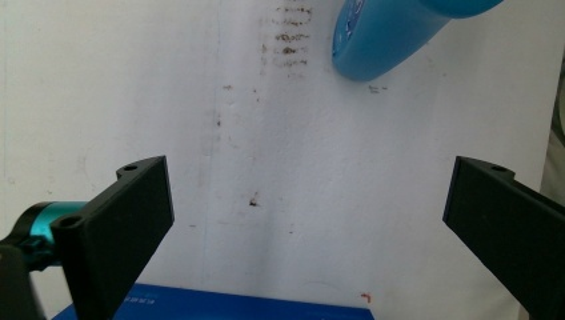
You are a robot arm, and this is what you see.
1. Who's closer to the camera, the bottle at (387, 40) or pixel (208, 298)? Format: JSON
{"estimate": "bottle at (387, 40)"}
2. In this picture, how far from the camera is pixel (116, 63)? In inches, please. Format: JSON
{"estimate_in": 10}
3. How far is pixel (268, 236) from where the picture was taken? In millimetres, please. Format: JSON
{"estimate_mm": 259}
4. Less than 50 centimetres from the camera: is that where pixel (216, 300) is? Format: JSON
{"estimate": true}
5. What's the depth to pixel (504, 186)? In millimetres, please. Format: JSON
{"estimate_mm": 76}
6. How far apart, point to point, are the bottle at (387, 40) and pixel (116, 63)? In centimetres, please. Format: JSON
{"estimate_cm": 22}
